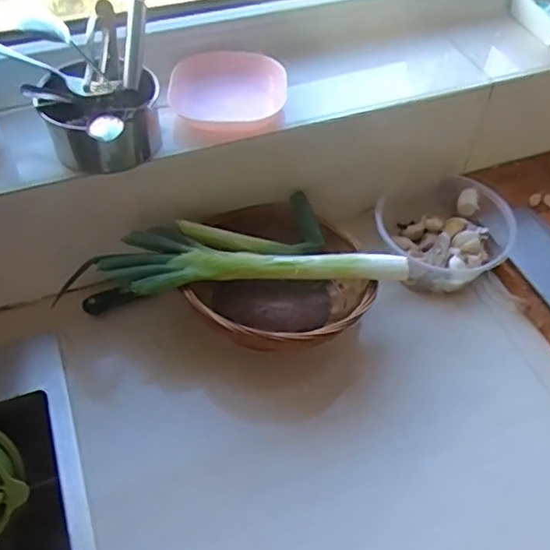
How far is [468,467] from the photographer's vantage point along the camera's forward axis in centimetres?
58.7

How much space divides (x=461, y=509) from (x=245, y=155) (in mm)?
430

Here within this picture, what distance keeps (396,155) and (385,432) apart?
13.83 inches

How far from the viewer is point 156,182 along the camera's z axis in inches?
25.28

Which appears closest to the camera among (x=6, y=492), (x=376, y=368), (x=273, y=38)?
(x=6, y=492)

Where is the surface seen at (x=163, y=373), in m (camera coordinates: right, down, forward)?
(-0.131, 0.117, 0.687)

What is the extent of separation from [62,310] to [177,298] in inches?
5.25

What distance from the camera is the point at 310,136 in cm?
68.0

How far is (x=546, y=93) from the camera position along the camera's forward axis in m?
0.79

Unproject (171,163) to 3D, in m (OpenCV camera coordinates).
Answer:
(-0.109, -0.117, 0.628)

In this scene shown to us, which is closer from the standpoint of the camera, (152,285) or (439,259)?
(152,285)

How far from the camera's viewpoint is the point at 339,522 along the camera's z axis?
21.84 inches

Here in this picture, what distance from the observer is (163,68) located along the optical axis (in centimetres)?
66.6

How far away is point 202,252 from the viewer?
622 mm

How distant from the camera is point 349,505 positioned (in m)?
0.56

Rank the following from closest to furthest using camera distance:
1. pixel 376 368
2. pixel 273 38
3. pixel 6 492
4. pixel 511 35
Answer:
1. pixel 6 492
2. pixel 376 368
3. pixel 273 38
4. pixel 511 35

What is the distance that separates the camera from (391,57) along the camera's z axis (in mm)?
845

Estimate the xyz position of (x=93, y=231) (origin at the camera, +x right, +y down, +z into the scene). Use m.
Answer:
(-0.219, -0.052, 0.710)

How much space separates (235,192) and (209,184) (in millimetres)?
40

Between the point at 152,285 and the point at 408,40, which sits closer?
the point at 152,285

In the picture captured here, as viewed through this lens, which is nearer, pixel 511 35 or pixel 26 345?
pixel 26 345

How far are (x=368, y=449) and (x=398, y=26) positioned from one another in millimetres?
564

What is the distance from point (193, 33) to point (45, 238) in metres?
0.29
